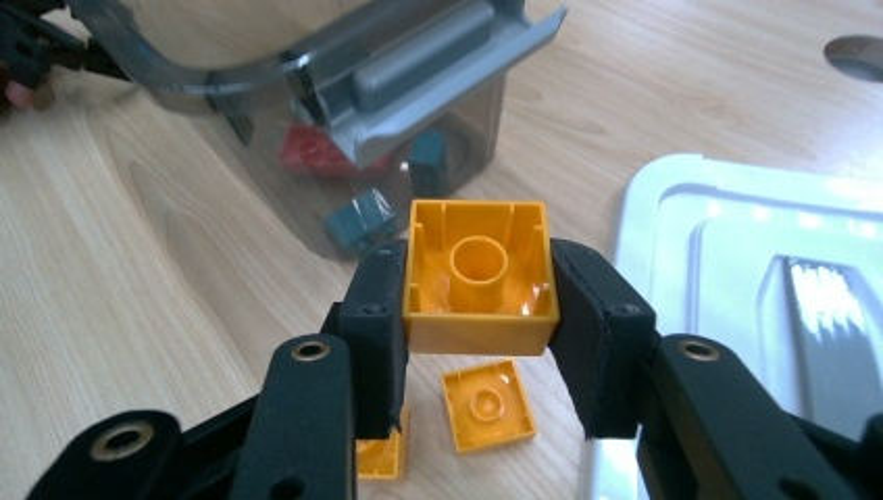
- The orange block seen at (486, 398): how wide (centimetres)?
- 3.2 cm
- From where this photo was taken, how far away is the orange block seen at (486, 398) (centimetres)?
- 18.5 cm
